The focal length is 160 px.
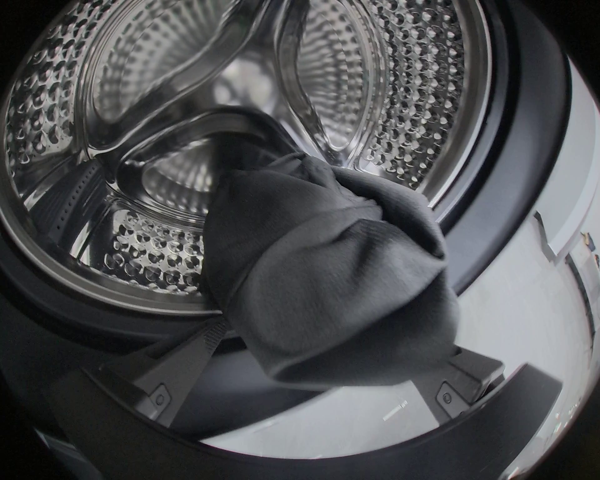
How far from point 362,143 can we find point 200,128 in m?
0.303

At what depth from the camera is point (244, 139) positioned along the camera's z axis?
208 millimetres

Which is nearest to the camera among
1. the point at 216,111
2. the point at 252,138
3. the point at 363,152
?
the point at 216,111

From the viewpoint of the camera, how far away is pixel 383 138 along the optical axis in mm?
261

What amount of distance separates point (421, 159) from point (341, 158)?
0.158 m

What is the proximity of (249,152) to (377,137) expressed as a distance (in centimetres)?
24.7

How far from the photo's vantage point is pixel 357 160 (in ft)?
1.060

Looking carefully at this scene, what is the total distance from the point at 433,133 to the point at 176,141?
380 mm

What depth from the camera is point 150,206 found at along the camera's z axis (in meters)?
0.202

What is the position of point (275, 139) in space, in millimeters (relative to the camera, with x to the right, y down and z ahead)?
(-36, -153, 221)

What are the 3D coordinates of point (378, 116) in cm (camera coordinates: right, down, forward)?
(15.8, -24.5, 25.3)

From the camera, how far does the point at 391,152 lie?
10.05 inches

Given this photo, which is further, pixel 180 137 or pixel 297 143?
pixel 297 143

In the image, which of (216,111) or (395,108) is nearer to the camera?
(216,111)

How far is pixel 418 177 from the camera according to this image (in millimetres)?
222

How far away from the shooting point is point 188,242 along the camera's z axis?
236 millimetres

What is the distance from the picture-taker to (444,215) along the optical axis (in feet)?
0.389
